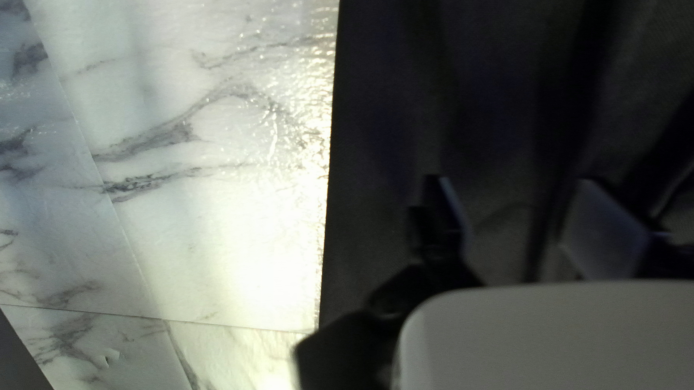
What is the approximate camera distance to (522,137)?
0.15 metres

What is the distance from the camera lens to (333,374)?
9.0cm

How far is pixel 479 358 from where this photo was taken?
7.0 centimetres

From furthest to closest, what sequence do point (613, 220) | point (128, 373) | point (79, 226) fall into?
point (128, 373) → point (79, 226) → point (613, 220)

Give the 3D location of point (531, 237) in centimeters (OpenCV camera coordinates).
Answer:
(7.8, 1.4, 16.9)

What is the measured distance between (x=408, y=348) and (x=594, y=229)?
0.348 feet

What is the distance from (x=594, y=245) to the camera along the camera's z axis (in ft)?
0.47

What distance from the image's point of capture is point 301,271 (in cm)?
22.0

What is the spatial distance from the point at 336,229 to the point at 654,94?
0.14 meters

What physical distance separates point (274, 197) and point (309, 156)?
0.03 metres

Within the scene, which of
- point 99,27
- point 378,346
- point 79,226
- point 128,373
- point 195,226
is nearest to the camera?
point 378,346

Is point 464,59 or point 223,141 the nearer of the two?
point 464,59

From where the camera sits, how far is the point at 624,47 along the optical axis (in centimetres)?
13.2

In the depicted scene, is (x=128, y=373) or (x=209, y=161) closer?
(x=209, y=161)

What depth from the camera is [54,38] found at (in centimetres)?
19.1

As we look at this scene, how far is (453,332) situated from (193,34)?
0.540 feet

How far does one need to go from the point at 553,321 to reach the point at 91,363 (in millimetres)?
362

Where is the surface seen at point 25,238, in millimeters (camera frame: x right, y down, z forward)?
(-218, 22, 267)

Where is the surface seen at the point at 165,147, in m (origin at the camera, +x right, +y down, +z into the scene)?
(-0.094, -0.030, 0.204)

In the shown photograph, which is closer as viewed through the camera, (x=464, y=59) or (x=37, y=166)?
(x=464, y=59)

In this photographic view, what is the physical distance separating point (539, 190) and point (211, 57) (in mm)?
151

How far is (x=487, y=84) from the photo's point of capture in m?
0.15

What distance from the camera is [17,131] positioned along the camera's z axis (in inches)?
8.85
